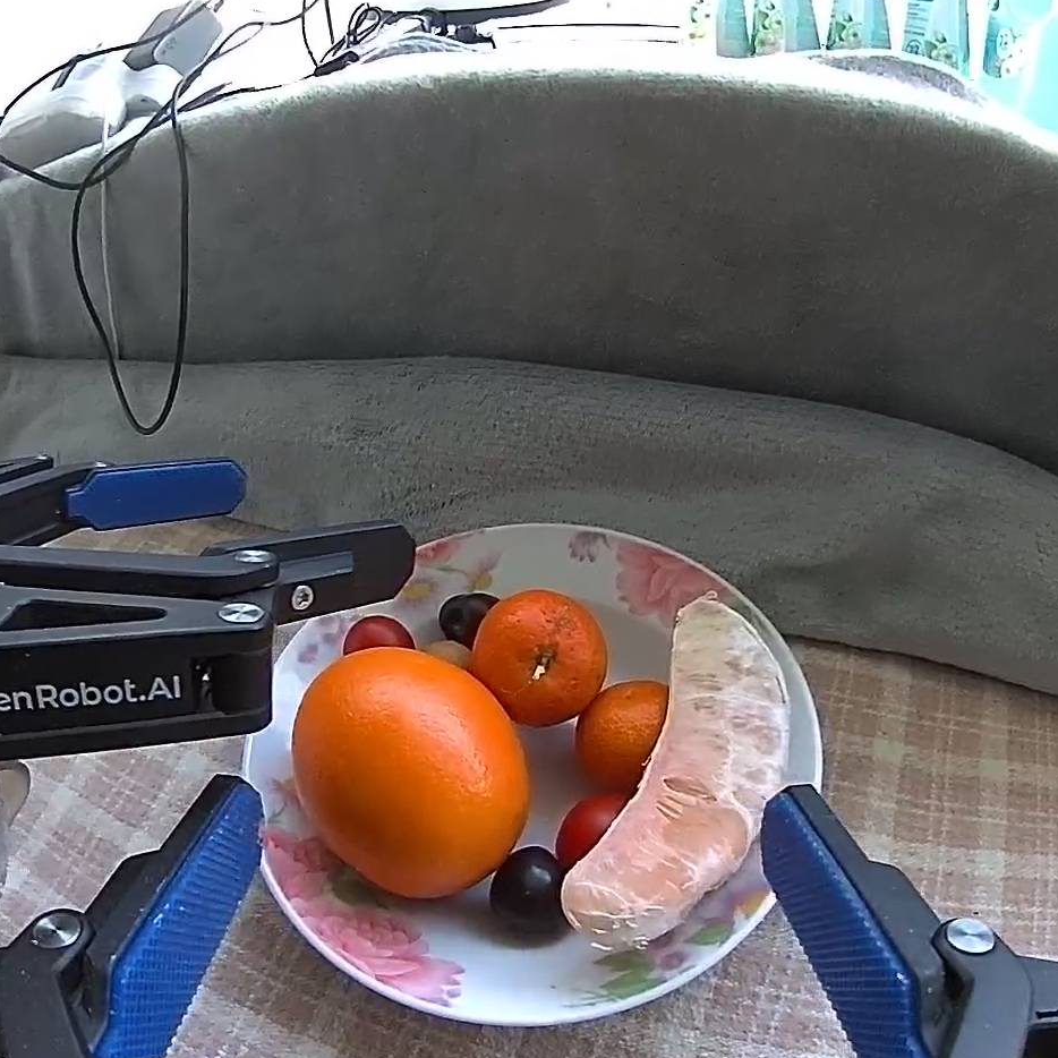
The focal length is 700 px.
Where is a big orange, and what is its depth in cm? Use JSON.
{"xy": [408, 769], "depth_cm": 16.8}
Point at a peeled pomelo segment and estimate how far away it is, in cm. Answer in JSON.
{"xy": [685, 781], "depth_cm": 17.7}
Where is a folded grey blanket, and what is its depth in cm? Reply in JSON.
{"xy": [674, 339], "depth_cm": 25.2}
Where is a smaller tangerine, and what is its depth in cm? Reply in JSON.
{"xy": [620, 733], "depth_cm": 20.0}
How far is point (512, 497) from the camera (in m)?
0.282
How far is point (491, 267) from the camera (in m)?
0.256
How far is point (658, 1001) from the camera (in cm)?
17.6
